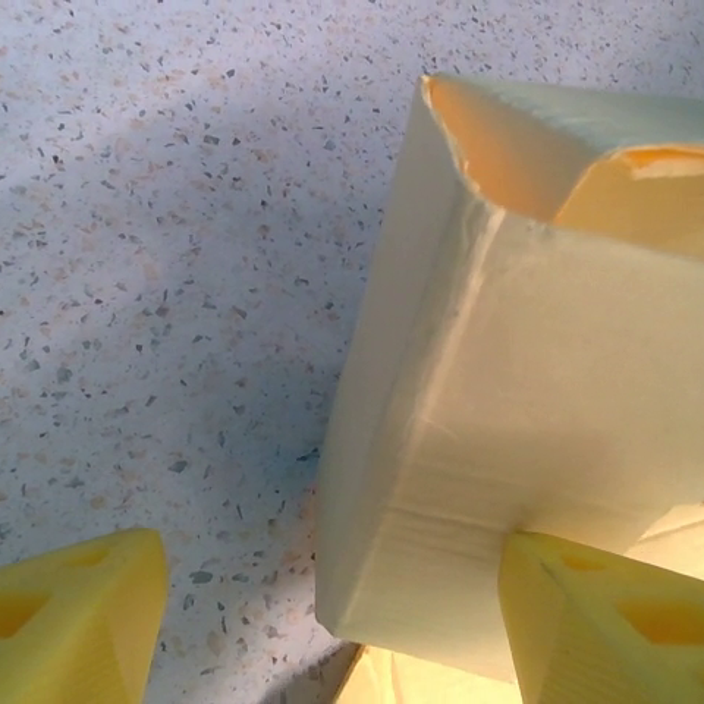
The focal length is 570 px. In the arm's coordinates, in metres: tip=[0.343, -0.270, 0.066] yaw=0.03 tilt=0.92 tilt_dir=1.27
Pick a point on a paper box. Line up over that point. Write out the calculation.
Paper box: at (561, 382)
Going straight down, the gripper lands at: (248, 566)
Offset right in the image: about 0.017 m
Offset up in the image: about 0.021 m
Image right, in the arm's axes = (cos(yaw), sin(yaw)) = (cos(0.03), sin(0.03)) = (1.000, 0.030)
Image up, in the arm's axes = (-sin(yaw), cos(yaw)) = (-0.030, 1.000)
Move = offset right * image right + offset up * image up = 0.017 * (1.000, 0.030) + 0.021 * (-0.030, 1.000) = (0.016, 0.022) m
Goal = tip + move = (0.343, -0.270) + (0.016, 0.022) = (0.359, -0.248) m
Length of the move = sqrt(0.016^2 + 0.022^2) = 0.027 m
Lined up before the move (within 0.02 m)? 0.027 >= 0.02, so no
